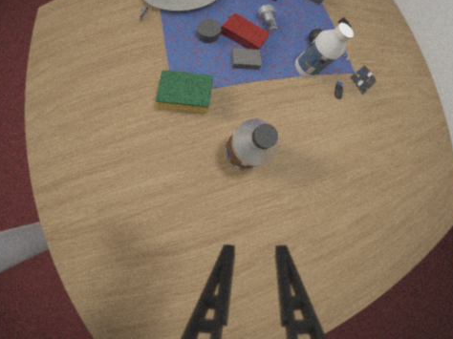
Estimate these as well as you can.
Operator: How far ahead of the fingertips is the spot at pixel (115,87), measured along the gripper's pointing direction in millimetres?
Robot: Approximately 293 millimetres.
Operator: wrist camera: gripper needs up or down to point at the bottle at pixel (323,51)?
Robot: Up.
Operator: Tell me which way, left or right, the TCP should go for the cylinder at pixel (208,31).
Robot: Left.
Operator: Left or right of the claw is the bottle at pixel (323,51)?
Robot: Right.
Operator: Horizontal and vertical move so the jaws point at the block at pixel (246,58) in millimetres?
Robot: 19 millimetres to the left, then 116 millimetres up.
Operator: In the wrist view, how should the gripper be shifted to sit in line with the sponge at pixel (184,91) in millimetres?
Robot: 114 millimetres to the left, then 59 millimetres up.
